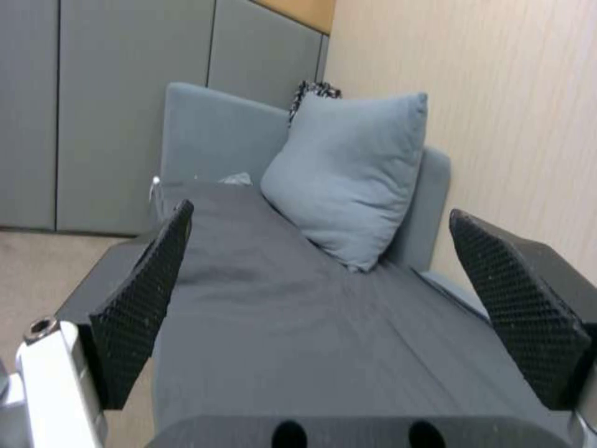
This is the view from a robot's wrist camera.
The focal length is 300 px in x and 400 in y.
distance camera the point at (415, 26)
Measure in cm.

106.3 centimeters

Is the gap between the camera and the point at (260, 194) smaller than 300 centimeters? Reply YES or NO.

YES

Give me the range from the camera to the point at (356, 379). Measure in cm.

43.7 centimeters

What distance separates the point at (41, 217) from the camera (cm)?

120.4 centimeters

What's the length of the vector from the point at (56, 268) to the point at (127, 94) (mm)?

571 millimeters

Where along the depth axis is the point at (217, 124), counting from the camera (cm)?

113.0 centimeters

